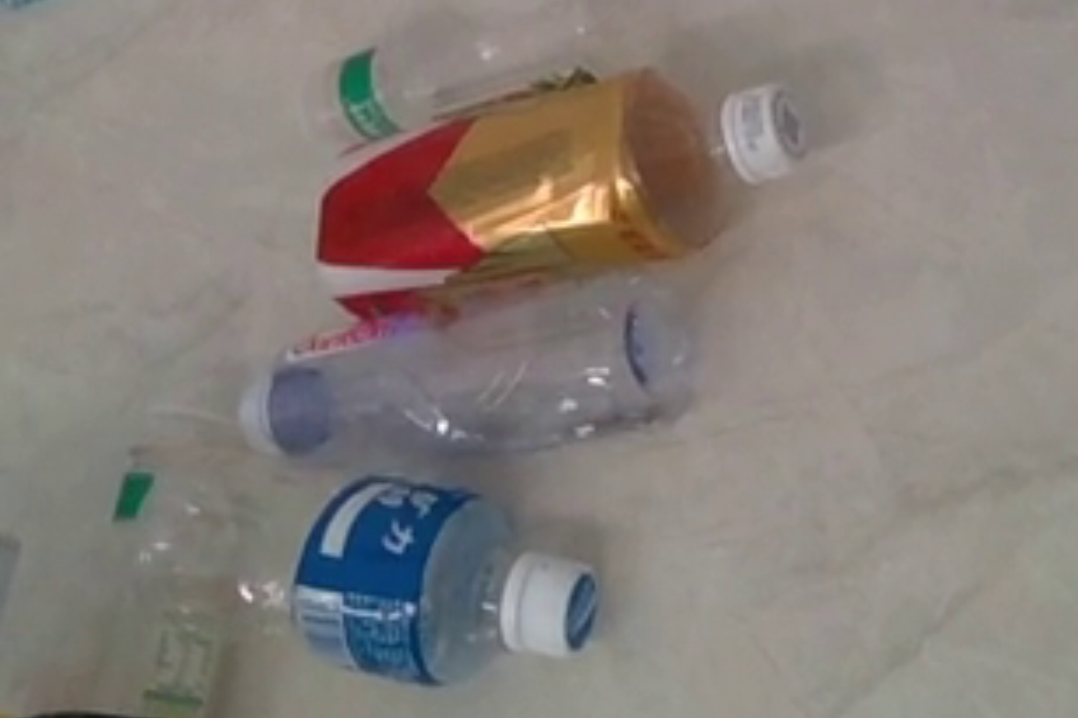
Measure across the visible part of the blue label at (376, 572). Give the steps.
Actual size ≈ 5.9 cm
Endpoints: (355, 666), (397, 482)
Size in pixels = sqrt((397 - 355)^2 + (666 - 482)^2) = 189 px
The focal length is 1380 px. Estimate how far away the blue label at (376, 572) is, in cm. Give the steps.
Depth = focal length * actual size / size in pixels = 1380 * 5.9 / 189 = 43.1 cm
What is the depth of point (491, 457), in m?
0.48
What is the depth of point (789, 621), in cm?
41.0
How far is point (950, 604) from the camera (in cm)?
38.5
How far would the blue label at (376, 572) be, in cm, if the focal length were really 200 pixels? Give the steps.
Depth = focal length * actual size / size in pixels = 200 * 5.9 / 189 = 6.2 cm
